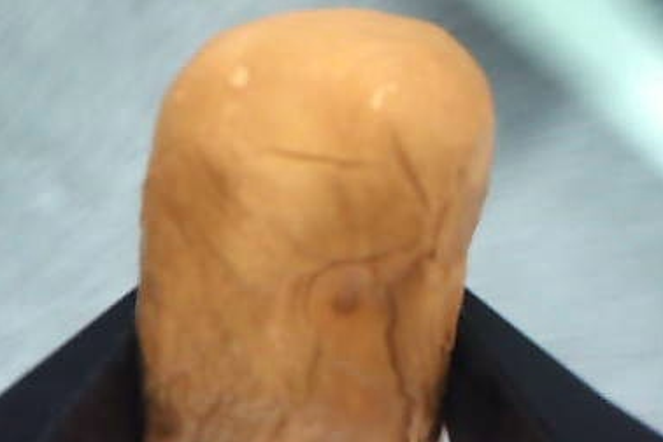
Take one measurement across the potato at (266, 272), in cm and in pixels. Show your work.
Actual size ≈ 4.0 cm
Edges: (142, 250), (458, 308)
Apparent size = √((458 − 142)² + (308 − 250)²) = 321 px
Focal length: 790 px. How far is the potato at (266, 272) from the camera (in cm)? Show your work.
Distance = focal length × actual size / apparent size = 790 × 4.0 / 321 = 9.8 cm
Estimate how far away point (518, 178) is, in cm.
25.2
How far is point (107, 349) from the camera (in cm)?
9.9
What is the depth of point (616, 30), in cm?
18.4
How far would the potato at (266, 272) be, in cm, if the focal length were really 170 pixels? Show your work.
Distance = focal length × actual size / apparent size = 170 × 4.0 / 321 = 2.1 cm
